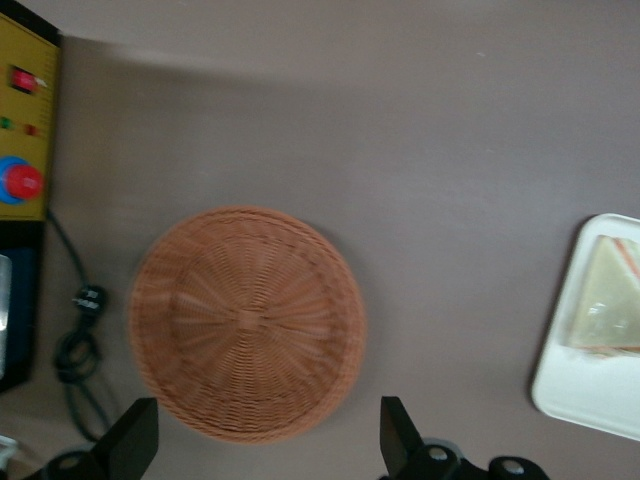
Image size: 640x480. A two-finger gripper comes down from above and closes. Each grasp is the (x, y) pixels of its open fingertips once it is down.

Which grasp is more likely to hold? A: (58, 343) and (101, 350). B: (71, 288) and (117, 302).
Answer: A

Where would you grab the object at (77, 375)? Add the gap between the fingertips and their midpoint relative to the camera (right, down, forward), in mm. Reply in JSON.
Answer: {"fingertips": [[56, 326], [108, 340]], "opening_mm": 79, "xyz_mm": [-334, 123, 537]}

